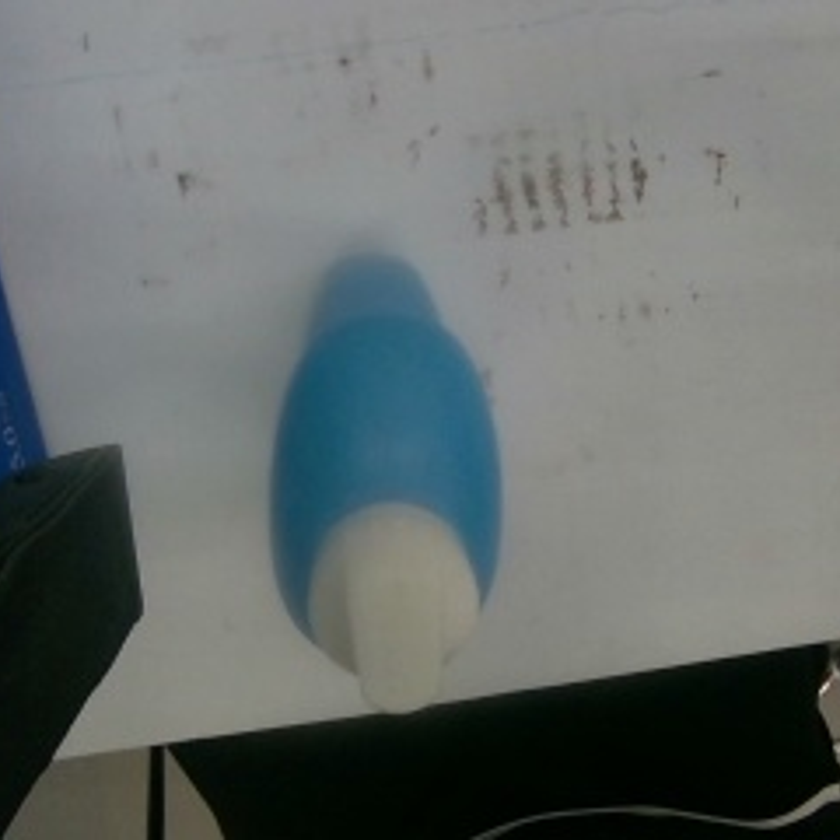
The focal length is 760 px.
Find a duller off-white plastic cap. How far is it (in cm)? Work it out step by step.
Pixel: (393, 603)
Edges: (353, 671), (434, 516)
Apparent span = √((434 - 353)² + (671 - 516)²) = 175 px
Physical span ≈ 3.3 cm
Depth = focal length · physical span / apparent span = 760 · 3.3 / 175 = 14.3 cm
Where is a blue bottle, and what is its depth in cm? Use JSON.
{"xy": [386, 449], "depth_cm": 16.0}
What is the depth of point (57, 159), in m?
0.29
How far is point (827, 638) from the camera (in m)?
0.39
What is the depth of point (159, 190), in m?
0.29
